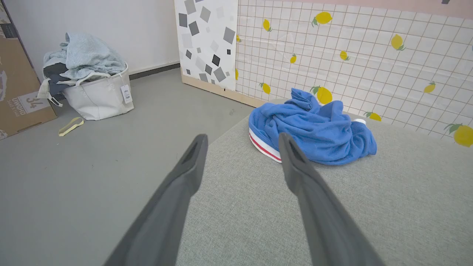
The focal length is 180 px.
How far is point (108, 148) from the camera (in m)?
0.87
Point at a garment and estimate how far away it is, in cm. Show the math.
Pixel: (314, 130)
Endpoints: (248, 123), (369, 129)
Size in the image = √((369 - 248)² + (129 - 123)²) = 121 px
Actual size ≈ 20.2 cm
Depth = focal length × actual size / size in the image = 180 × 20.2 / 121 = 30.0 cm
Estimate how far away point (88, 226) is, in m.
0.56
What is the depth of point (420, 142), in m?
0.35
